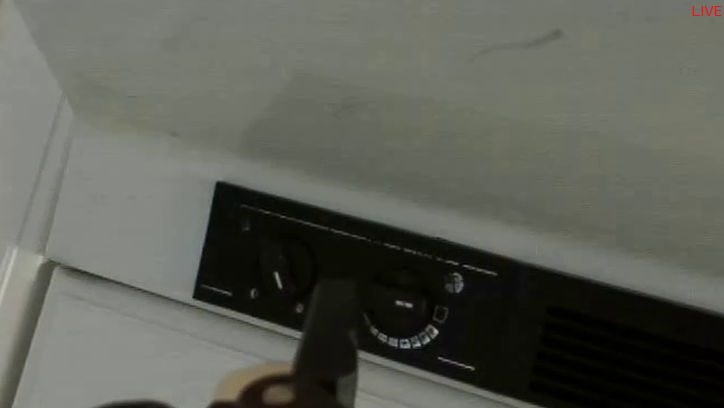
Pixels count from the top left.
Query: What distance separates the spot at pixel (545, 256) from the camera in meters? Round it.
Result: 0.30 m.
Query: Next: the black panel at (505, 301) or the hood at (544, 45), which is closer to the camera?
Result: The hood.
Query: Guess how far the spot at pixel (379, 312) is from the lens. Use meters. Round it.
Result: 0.31 m.
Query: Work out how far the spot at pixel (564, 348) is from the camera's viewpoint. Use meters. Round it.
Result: 0.29 m.
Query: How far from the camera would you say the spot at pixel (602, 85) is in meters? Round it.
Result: 0.20 m.
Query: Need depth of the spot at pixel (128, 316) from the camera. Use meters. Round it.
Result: 0.37 m.
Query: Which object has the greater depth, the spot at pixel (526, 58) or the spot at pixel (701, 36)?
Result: The spot at pixel (526, 58).
